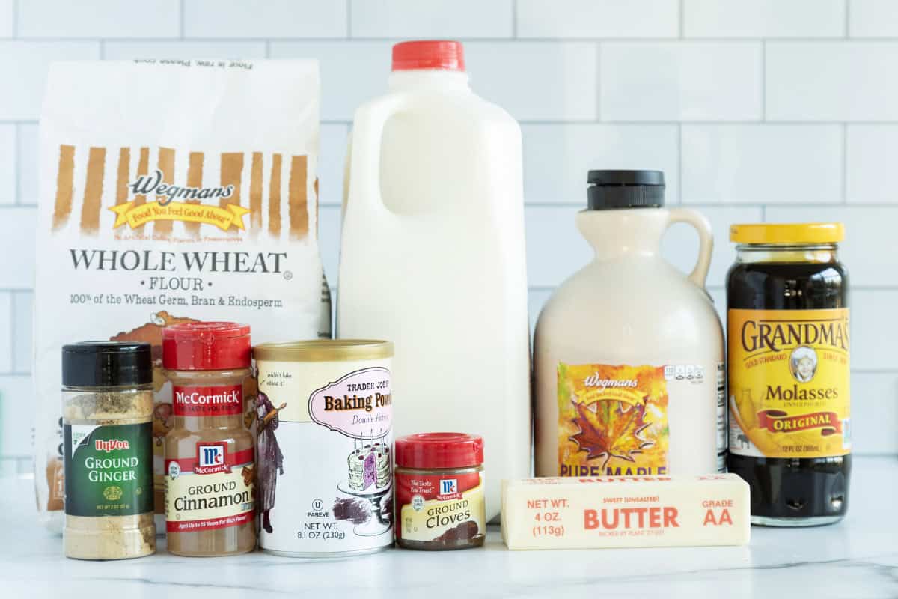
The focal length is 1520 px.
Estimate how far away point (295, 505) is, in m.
0.732
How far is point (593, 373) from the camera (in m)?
0.782
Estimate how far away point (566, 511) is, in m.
0.747
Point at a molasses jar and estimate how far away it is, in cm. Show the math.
Pixel: (789, 371)
Edges: (783, 225), (796, 525)
Size in pixels = √((796 - 783)² + (525 - 225)²) = 300 px
Actual size ≈ 15.3 cm
Distance from the camera = focal length · actual size / size in pixels = 1520 · 15.3 / 300 = 77.5 cm
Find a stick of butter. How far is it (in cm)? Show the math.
Pixel: (625, 512)
Edges: (502, 514), (748, 510)
Size in pixels = √((748 - 502)² + (514 - 510)²) = 246 px
Actual size ≈ 12.1 cm
Distance from the camera = focal length · actual size / size in pixels = 1520 · 12.1 / 246 = 74.8 cm
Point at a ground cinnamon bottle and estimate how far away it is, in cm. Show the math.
Pixel: (209, 441)
Edges: (206, 323), (211, 554)
Size in pixels = √((211 - 206)² + (554 - 323)²) = 231 px
Actual size ≈ 11.2 cm
Distance from the camera = focal length · actual size / size in pixels = 1520 · 11.2 / 231 = 73.7 cm
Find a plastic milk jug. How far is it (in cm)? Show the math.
Pixel: (441, 257)
Edges: (412, 41), (488, 516)
Size in pixels = √((488 - 412)² + (516 - 41)²) = 481 px
Actual size ≈ 25.0 cm
Distance from the camera = focal length · actual size / size in pixels = 1520 · 25.0 / 481 = 79.0 cm
